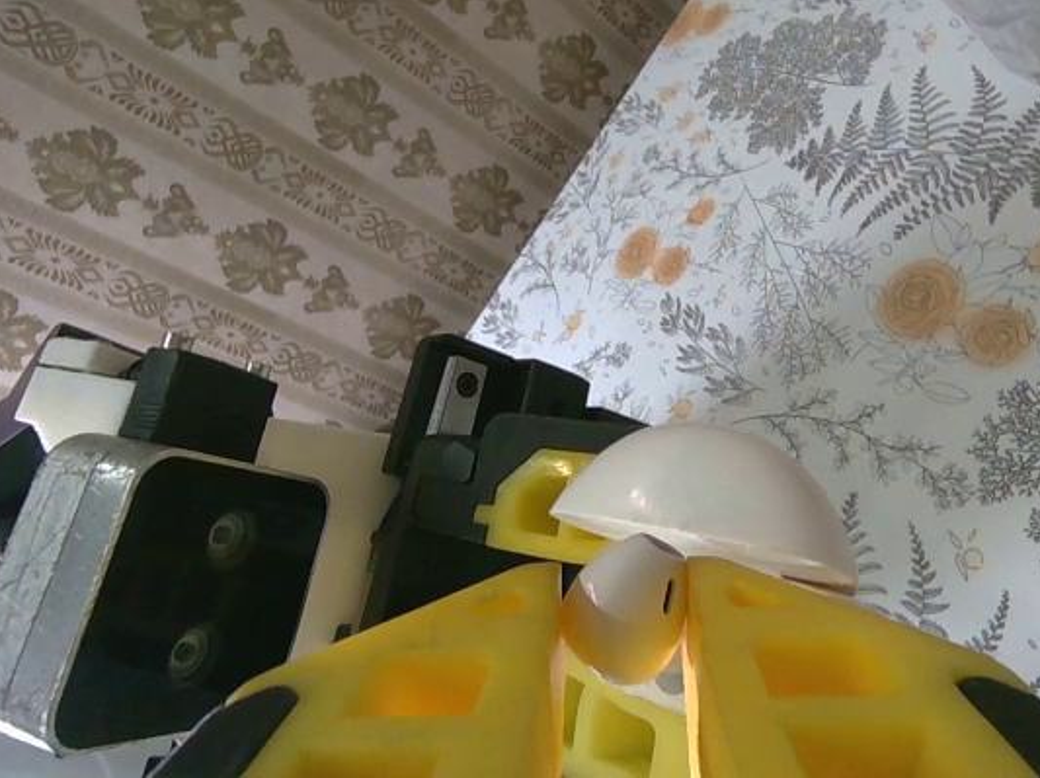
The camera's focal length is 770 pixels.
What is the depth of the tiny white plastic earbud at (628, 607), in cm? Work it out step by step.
Physical span ≈ 1.5 cm
Edge pixels: (597, 669), (661, 542)
Span in the image = √((661 − 597)² + (669 − 542)²) = 142 px
Depth = focal length × physical span ÷ span in the image = 770 × 1.5 ÷ 142 = 8.1 cm
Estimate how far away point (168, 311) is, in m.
0.61
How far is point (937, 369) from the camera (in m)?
0.32
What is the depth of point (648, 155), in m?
0.56
